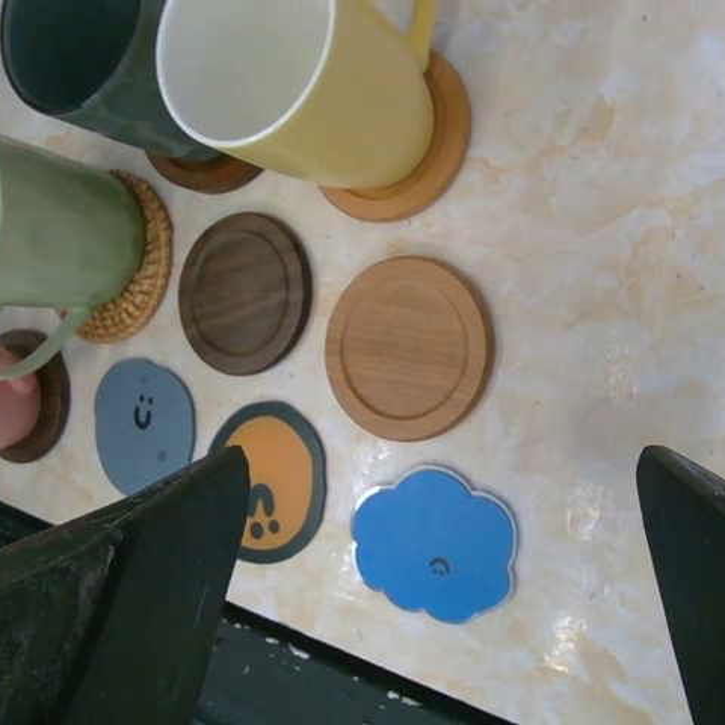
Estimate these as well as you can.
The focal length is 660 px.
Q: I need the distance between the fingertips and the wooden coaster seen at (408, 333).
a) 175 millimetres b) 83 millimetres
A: a
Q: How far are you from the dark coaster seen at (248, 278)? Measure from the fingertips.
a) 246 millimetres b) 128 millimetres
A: a
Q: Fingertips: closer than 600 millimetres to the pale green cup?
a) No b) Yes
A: b
